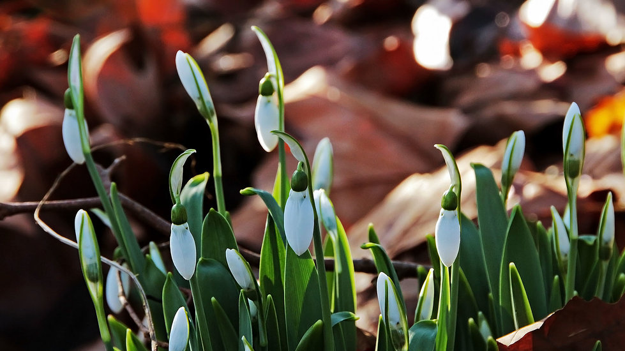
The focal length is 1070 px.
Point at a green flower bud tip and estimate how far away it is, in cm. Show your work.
Position in the image: (87, 247)
Opposite edges: (80, 209), (95, 283)
Size in the image = √((95 − 80)² + (283 − 209)²) = 76 px
Real size ≈ 2.1 cm
Distance = focal length × real size / size in the image = 1070 × 2.1 / 76 = 29.6 cm
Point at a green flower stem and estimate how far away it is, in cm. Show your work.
Position in the image: (218, 166)
Opposite edges: (214, 118), (221, 214)
Size in the image = √((221 − 214)² + (214 − 118)²) = 96 px
Real size ≈ 3.0 cm
Distance = focal length × real size / size in the image = 1070 × 3.0 / 96 = 33.4 cm
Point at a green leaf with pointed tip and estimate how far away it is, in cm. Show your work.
Position in the image: (491, 224)
Opposite edges: (485, 166), (497, 296)
Size in the image = √((497 − 485)² + (296 − 166)²) = 131 px
Real size ≈ 4.4 cm
Distance = focal length × real size / size in the image = 1070 × 4.4 / 131 = 35.9 cm
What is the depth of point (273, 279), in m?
0.328
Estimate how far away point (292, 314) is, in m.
0.322
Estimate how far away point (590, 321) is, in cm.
34.3
